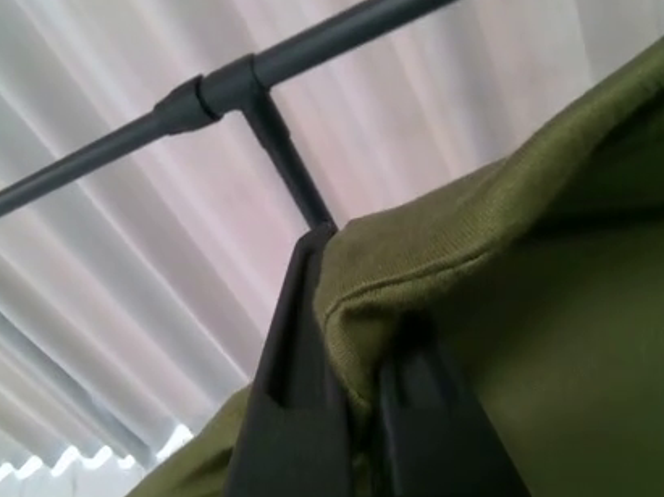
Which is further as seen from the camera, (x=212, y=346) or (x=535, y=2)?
(x=212, y=346)

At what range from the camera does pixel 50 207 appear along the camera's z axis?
3.752 ft

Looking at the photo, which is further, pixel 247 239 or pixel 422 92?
pixel 247 239

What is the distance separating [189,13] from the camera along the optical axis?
86.0 centimetres

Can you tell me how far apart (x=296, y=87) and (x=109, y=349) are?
3.133 feet

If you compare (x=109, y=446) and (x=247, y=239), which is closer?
(x=247, y=239)

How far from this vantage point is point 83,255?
1240mm

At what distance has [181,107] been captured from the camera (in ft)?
1.243

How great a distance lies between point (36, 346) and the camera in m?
1.454

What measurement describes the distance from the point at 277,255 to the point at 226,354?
1.279 ft

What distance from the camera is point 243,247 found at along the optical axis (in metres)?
1.257

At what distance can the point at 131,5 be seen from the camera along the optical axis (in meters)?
0.855

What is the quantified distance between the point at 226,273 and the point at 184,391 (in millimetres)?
493

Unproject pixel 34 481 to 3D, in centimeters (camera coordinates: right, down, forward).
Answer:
(-108.3, 85.3, 179.8)

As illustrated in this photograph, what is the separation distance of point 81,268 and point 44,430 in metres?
0.847

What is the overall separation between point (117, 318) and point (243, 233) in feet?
1.523

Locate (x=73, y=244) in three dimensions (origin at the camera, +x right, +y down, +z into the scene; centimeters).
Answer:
(-62.6, -0.9, 121.9)

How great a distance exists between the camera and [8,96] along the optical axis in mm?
978

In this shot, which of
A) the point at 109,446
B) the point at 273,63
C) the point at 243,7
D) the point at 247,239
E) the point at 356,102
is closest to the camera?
the point at 273,63

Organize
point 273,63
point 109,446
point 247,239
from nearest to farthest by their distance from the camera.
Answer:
1. point 273,63
2. point 247,239
3. point 109,446

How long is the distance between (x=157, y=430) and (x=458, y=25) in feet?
4.904

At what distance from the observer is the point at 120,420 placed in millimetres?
1656

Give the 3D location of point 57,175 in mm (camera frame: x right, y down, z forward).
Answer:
(-239, -64, 437)
